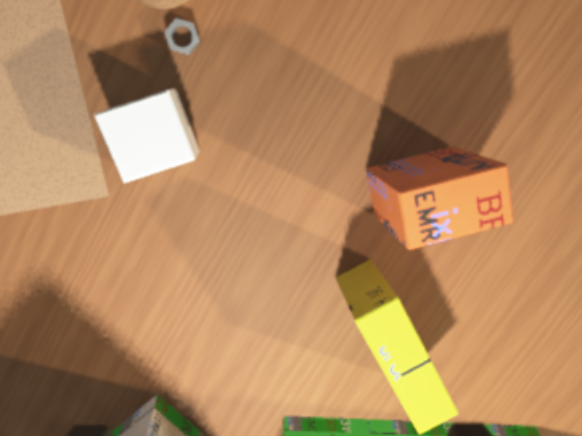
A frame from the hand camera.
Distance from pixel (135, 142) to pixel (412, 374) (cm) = 15.7
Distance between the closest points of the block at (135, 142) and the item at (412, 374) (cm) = 9.3
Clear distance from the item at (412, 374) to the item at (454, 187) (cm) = 2.3
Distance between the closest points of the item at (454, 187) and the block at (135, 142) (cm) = 8.0
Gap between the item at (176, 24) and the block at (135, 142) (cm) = 1.6
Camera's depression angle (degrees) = 75
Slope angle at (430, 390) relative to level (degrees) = 0
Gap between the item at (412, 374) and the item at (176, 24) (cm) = 12.8
